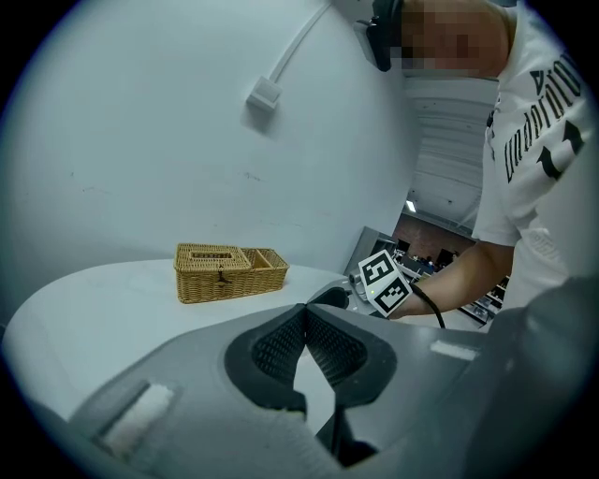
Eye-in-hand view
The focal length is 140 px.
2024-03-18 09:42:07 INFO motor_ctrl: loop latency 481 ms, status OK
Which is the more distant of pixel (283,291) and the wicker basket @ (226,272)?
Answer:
pixel (283,291)
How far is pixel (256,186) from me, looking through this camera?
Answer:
48.3 centimetres
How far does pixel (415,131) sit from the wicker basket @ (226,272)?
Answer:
228.7 centimetres
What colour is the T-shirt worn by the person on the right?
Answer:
The T-shirt is white.
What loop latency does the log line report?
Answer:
The log line reports a loop latency of 481 ms.
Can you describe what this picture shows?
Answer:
A fisheye view past dark gripper jaws shows a woven container on a white table against a pale wall, with a person standing on the right holding a device with black-and-white square markers.
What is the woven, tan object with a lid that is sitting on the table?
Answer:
It is a wicker basket.
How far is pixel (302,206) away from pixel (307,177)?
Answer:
13.4 centimetres
